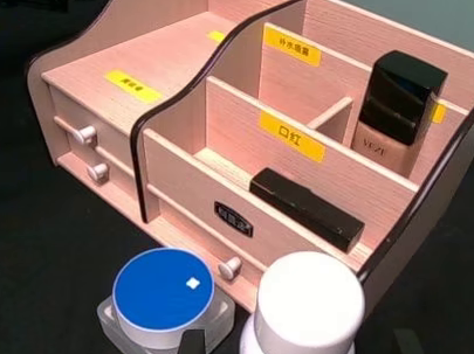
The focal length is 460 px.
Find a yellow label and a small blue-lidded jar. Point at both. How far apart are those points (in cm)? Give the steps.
Yellow label: at (299, 140), depth: about 28.5 cm
Small blue-lidded jar: at (164, 289), depth: about 24.8 cm
Offset across the image: about 11.3 cm
Depth offset = 28.5 - 24.8 = 3.7 cm
Total distance = sqrt(offset across the image^2 + depth offset^2) = sqrt(11.3^2 + 3.7^2) = 11.9 cm
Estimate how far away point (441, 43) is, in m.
0.314
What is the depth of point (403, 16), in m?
0.488
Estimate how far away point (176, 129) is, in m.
0.311
